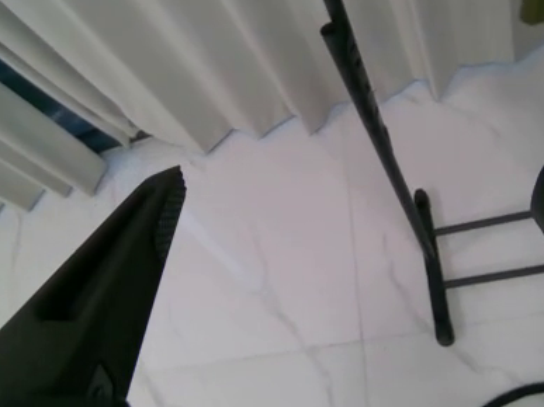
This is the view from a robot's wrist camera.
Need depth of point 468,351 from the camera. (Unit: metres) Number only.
0.97
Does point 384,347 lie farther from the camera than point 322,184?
no
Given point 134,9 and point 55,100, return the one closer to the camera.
point 134,9
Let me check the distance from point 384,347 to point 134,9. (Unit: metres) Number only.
1.07
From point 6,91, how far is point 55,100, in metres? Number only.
0.14
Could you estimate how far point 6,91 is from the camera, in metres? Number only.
1.54
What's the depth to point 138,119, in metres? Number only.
1.62
